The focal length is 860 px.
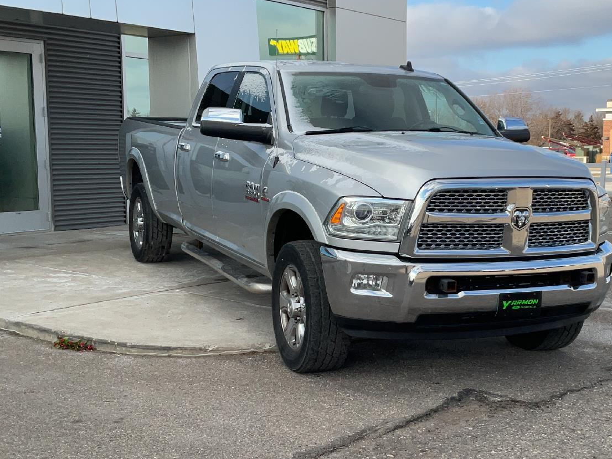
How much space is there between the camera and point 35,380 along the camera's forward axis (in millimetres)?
5362

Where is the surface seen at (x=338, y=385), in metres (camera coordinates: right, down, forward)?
(0.19, 0.94, 5.16)

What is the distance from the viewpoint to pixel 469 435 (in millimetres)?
4257

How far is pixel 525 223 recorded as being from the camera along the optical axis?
16.0 feet

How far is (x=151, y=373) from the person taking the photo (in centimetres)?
551

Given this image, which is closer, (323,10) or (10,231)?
(10,231)

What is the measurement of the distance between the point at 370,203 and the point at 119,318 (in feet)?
9.37

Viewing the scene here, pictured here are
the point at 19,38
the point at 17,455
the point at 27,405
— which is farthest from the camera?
the point at 19,38

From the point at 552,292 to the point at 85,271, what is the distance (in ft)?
18.4

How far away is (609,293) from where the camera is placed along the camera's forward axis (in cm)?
821

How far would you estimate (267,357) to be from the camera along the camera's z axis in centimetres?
584

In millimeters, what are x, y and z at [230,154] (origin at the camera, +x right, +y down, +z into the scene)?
(-573, -570, 6608)

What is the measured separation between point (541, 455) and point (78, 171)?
10306mm

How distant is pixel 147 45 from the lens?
1397 cm

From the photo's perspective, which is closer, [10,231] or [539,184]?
[539,184]

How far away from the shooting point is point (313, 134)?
5.85 metres

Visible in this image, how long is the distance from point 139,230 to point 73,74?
14.1ft

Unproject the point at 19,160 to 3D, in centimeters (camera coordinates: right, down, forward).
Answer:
(-408, -98, 1250)

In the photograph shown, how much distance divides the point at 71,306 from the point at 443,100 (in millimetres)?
3510

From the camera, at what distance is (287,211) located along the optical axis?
561cm

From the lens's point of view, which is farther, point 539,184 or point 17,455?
point 539,184

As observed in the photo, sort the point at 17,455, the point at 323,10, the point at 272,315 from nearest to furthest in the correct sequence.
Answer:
the point at 17,455
the point at 272,315
the point at 323,10

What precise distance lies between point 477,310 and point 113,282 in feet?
15.3
